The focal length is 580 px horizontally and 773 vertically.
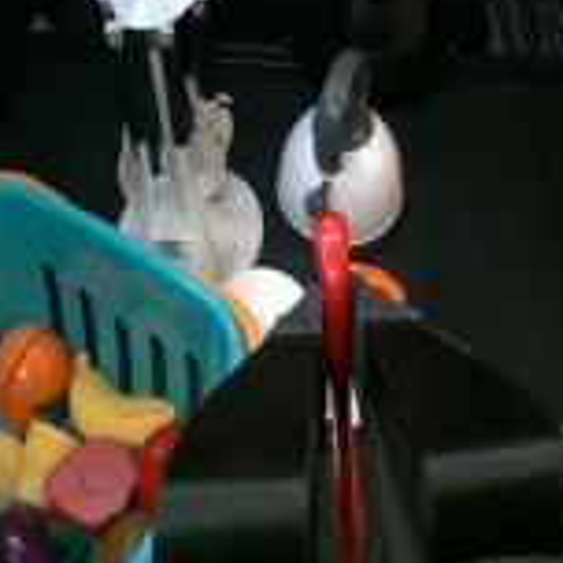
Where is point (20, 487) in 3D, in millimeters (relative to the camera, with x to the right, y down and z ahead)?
(-178, 105, 419)

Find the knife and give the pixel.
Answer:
(335, 316)

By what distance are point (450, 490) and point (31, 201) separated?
403 mm

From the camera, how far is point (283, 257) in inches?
21.91

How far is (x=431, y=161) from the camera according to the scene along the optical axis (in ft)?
2.017

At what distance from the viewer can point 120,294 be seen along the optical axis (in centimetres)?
41.5

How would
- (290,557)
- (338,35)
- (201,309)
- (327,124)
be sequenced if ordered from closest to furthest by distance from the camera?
(290,557) < (201,309) < (327,124) < (338,35)

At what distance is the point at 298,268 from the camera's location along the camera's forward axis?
0.549 metres

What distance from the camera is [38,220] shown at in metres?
0.423

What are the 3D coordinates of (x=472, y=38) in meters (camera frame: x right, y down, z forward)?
(0.247, -0.236, 0.721)

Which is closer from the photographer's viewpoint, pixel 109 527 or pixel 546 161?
pixel 109 527

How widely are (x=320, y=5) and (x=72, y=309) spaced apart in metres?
0.467

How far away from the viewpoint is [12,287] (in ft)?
1.496

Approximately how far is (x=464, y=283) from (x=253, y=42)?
1.203 ft

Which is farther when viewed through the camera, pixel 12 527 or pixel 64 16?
pixel 64 16

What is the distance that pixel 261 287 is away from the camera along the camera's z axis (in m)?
0.527

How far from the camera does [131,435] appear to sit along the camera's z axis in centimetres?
42.7

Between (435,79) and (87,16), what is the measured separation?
464mm
